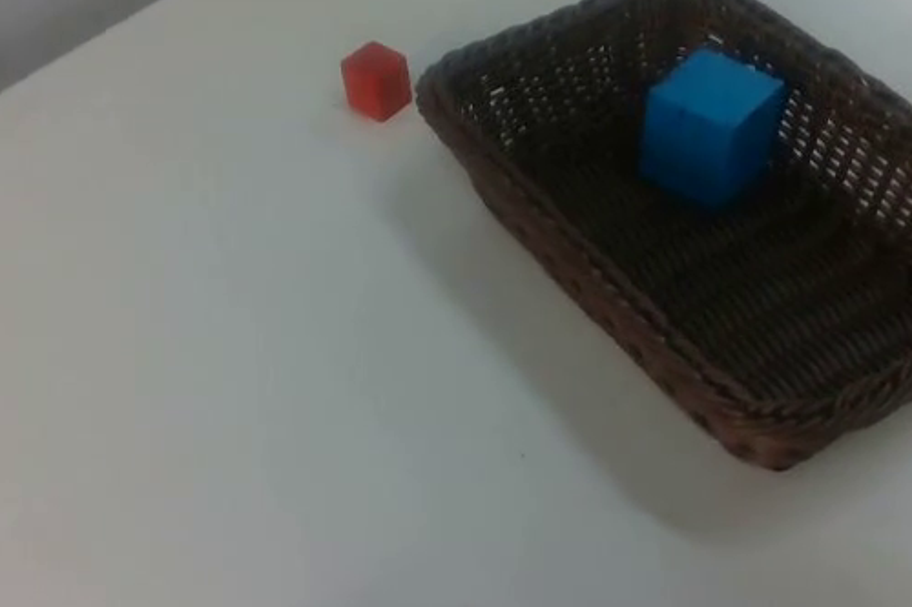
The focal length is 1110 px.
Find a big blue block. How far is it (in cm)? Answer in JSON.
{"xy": [715, 112], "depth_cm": 53.8}
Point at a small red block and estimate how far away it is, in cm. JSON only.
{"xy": [374, 73], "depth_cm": 63.9}
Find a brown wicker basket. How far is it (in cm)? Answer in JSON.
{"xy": [889, 252], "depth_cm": 54.7}
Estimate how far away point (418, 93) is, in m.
0.556
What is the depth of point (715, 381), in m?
0.429
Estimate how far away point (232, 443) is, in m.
0.508
